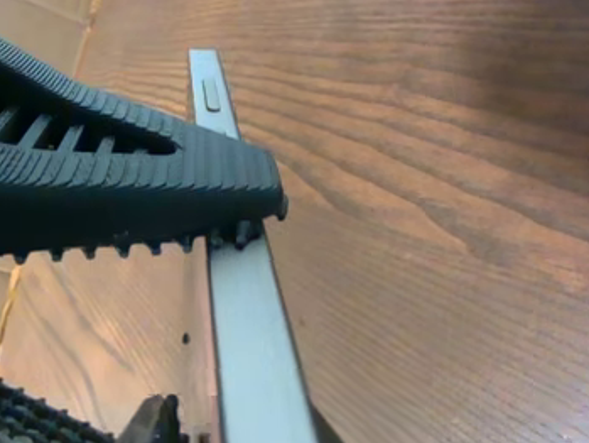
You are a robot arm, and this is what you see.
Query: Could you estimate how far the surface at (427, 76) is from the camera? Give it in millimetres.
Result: 277 mm
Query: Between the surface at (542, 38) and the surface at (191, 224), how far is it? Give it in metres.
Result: 0.219 m
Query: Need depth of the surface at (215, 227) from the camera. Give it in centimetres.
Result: 6.5 cm
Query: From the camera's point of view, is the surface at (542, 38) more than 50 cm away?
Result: nope
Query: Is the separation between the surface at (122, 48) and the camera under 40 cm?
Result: nope
